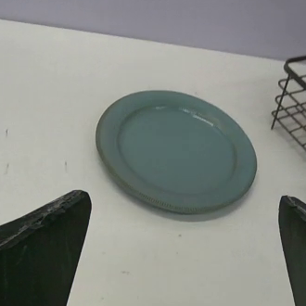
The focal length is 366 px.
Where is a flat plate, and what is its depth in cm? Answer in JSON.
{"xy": [183, 205], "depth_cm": 42.9}
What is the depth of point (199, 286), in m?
0.382
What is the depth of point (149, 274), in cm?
37.5
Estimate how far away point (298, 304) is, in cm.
11.9
